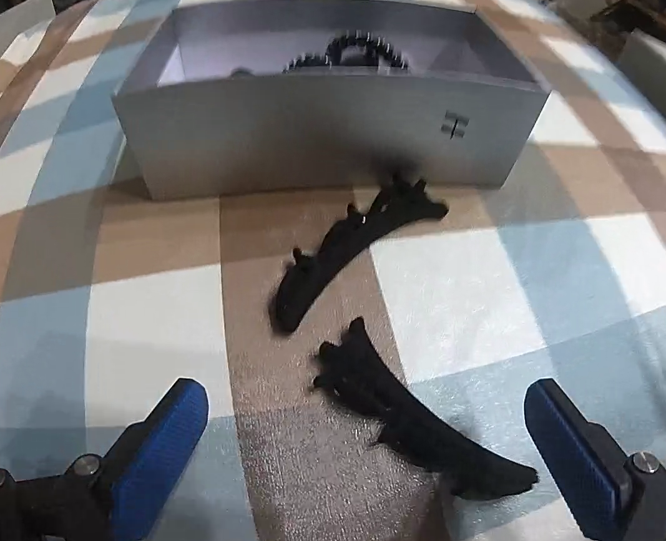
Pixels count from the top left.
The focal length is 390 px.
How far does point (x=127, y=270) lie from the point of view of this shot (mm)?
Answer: 155mm
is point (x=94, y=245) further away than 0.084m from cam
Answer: Yes
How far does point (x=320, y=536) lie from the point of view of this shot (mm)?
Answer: 106mm
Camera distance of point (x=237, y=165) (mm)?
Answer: 162mm
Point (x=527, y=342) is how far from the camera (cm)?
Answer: 14.5cm
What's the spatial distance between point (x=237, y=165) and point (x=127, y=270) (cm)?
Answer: 6.8cm
